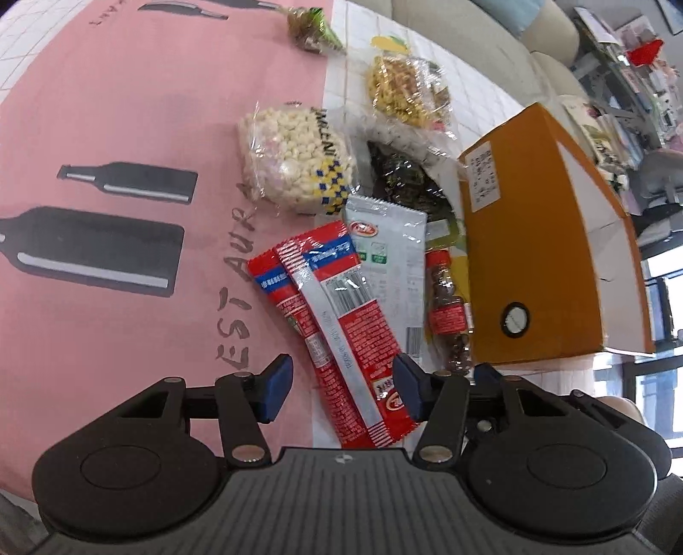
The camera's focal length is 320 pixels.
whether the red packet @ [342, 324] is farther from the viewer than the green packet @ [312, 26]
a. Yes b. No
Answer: b
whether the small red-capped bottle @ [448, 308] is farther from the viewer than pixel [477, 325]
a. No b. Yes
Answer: a
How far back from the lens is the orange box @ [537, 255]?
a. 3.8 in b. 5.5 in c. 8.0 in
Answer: c
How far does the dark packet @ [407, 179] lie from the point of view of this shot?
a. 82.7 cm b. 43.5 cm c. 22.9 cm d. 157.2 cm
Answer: c
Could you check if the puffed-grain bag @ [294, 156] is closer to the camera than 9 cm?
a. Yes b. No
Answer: b
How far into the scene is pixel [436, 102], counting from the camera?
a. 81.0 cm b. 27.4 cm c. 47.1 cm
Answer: b
